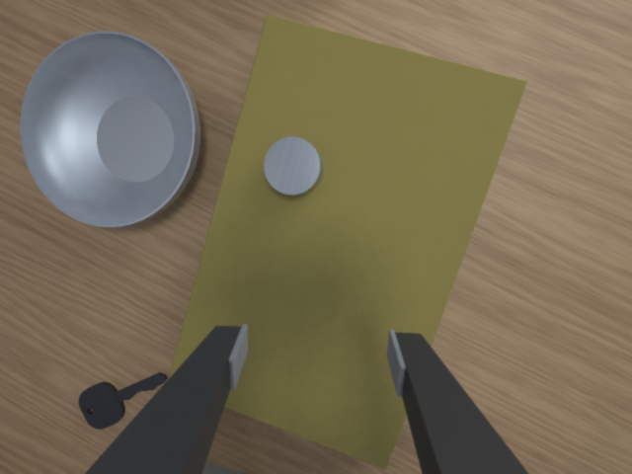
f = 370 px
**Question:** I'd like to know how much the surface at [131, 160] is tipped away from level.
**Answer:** 0°

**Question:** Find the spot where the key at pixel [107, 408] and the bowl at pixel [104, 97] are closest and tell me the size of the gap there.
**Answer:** 86 millimetres

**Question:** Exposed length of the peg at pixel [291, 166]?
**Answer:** 12 millimetres

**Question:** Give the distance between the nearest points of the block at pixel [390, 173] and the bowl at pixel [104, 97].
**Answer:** 17 millimetres

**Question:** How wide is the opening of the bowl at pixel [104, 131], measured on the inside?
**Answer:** 89 millimetres

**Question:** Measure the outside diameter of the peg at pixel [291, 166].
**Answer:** 24 millimetres

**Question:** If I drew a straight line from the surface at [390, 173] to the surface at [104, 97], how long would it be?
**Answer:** 157 millimetres

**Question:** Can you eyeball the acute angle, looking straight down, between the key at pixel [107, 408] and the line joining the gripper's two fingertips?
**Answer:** 28°

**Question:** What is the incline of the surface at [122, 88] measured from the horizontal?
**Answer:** 22°

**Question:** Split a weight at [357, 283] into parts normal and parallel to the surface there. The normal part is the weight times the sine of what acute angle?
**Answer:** 90°

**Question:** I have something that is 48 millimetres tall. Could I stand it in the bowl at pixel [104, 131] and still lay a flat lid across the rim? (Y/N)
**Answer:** N

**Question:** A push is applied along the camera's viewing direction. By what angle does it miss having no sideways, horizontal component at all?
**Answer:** 10°

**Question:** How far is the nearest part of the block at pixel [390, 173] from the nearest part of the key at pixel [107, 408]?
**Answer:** 17 millimetres

